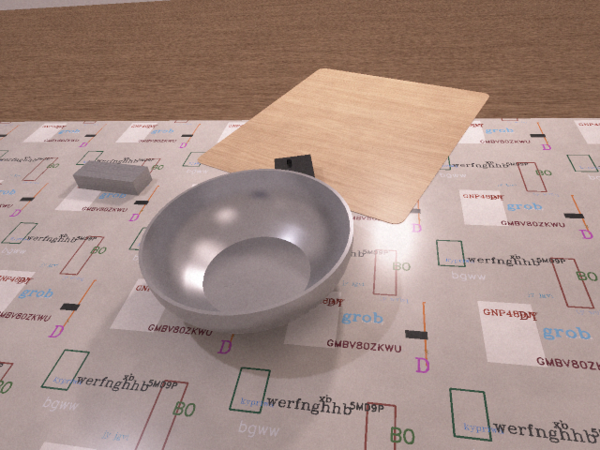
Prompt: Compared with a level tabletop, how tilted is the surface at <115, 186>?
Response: around 90°

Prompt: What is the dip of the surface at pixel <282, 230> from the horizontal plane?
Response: around 30°

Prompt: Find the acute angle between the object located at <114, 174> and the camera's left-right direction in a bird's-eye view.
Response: around 17°

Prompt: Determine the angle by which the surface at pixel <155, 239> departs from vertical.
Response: around 8°

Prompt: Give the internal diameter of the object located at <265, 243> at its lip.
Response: around 18.0 centimeters

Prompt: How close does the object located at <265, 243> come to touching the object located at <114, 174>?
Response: around 12.5 centimeters

